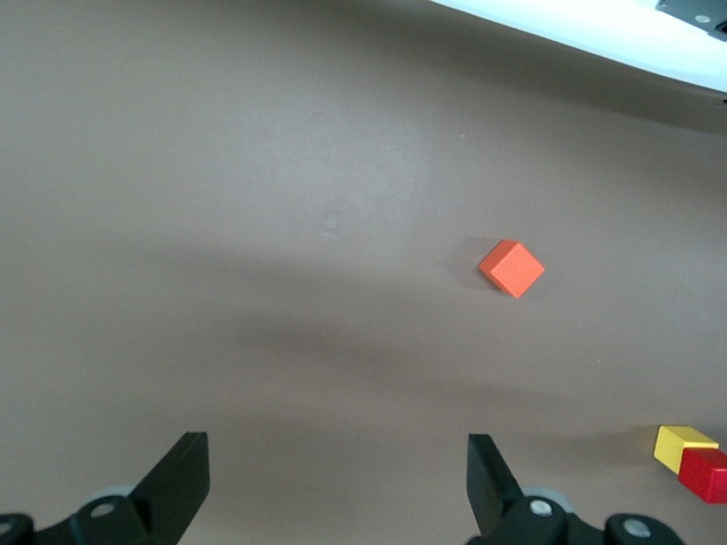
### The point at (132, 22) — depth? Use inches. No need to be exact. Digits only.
19

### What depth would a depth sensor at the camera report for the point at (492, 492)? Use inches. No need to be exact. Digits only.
5

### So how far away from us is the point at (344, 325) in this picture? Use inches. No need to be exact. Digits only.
22

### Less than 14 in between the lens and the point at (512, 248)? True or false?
False.

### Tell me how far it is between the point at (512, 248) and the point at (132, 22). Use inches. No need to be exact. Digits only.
20

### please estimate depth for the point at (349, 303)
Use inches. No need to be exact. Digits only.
22

